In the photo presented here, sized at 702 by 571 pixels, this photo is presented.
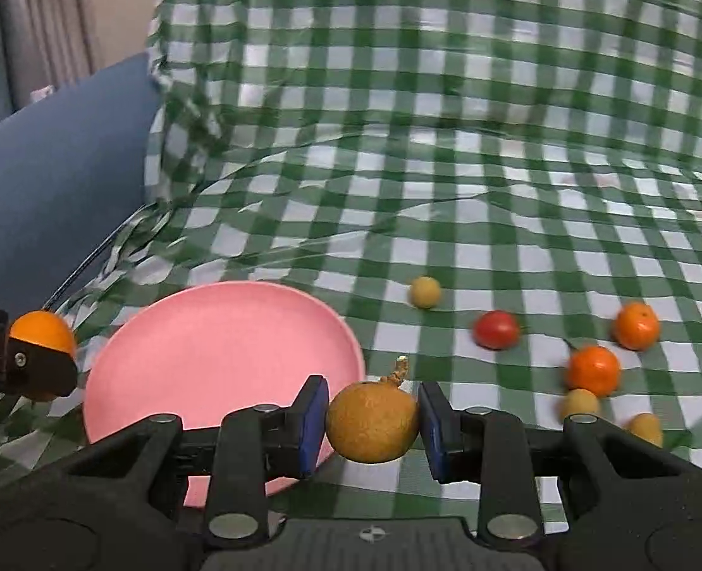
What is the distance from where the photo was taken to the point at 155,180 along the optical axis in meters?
0.478

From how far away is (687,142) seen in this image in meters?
0.551

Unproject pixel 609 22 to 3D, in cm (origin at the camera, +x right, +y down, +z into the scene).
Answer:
(34.7, -35.8, 50.0)

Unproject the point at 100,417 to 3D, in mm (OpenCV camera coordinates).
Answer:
(-176, 92, 290)

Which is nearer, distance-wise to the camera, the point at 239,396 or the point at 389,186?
the point at 239,396

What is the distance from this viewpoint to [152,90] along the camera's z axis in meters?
0.501

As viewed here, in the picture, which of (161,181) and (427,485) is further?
(161,181)

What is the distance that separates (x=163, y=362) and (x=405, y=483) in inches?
7.96

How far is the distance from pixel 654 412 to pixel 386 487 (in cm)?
20.7

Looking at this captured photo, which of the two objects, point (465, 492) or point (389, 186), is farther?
point (389, 186)

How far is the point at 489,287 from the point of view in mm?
421

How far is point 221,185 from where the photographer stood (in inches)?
22.28

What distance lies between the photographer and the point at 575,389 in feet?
1.007

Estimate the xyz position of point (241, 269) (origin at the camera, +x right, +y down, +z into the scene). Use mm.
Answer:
(-104, -15, 445)

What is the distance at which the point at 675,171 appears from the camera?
56.3cm

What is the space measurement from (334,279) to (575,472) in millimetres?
365

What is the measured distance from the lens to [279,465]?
0.094 m

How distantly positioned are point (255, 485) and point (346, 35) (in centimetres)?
63.5

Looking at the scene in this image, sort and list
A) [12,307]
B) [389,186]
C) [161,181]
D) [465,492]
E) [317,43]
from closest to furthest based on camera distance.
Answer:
[465,492] < [12,307] < [161,181] < [389,186] < [317,43]

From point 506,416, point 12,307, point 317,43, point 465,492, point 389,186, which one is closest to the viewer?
point 506,416

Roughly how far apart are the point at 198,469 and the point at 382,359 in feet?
0.902

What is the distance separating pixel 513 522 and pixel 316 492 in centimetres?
23.9

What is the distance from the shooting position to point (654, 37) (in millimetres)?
492
